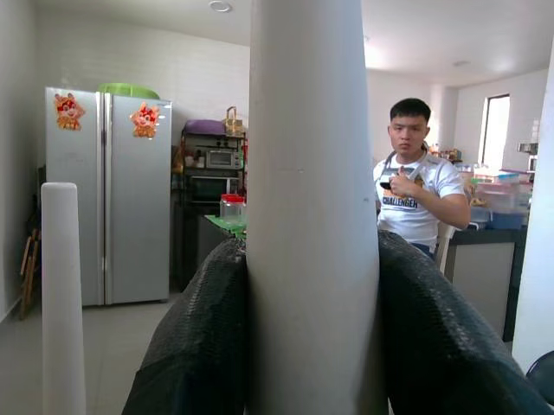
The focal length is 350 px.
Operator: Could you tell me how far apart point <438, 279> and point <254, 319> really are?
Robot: 39 mm
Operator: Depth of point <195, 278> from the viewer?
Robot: 75 mm
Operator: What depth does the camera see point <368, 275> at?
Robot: 74 mm
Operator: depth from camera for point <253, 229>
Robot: 77 mm
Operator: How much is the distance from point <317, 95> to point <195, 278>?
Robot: 47 mm
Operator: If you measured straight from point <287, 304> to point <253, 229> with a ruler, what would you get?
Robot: 18 mm
